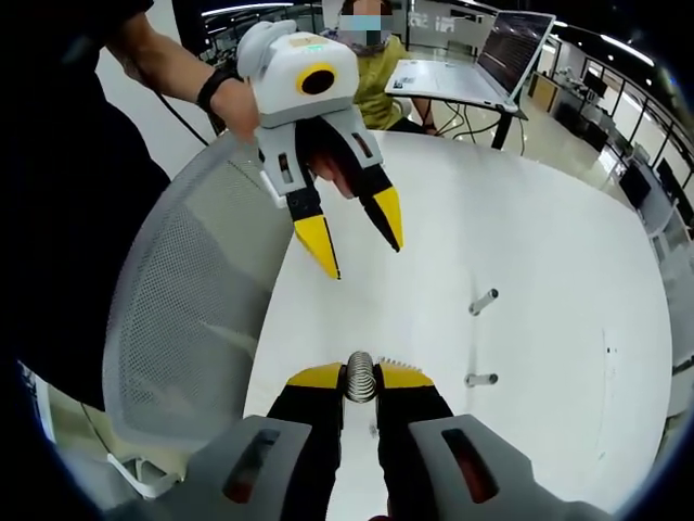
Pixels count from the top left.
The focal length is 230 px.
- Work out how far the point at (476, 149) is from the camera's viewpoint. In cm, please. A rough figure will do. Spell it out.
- Forty-four centimetres.
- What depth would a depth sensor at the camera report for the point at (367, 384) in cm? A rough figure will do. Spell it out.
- Eleven centimetres.
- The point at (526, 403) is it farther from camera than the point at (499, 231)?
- No.
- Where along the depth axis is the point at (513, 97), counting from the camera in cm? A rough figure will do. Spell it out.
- Twenty-six centimetres.
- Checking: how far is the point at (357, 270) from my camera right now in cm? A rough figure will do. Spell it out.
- Thirty-one centimetres.
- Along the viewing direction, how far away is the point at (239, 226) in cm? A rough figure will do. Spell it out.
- Thirty-two centimetres.
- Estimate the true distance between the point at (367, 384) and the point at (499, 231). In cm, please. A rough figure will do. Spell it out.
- Thirty-four centimetres.
